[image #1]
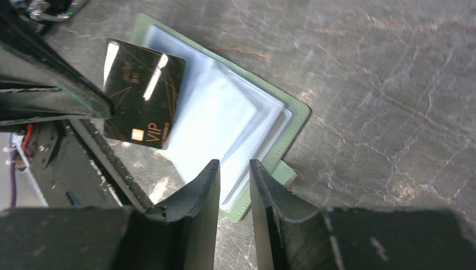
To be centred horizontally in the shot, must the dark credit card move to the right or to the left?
Right
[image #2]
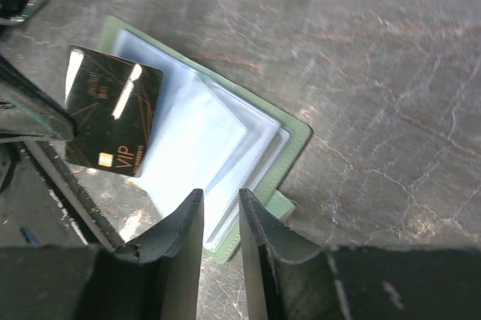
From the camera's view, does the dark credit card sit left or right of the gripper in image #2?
Left
